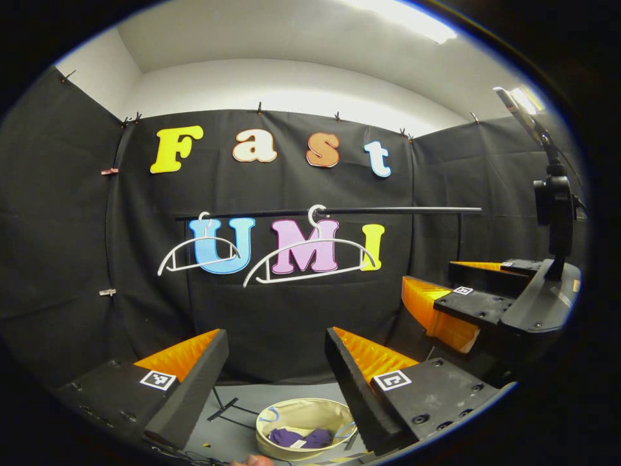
From point (298, 325) to the rail @ (332, 211) it is 86.3 cm.
The photo places point (233, 187) at a depth of 97.7 cm.
The camera's distance to point (168, 343) comes out to 83.0 cm.
